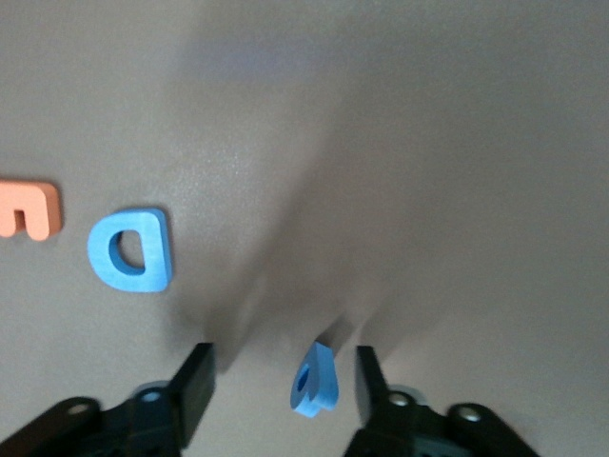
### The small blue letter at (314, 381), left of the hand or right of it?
right

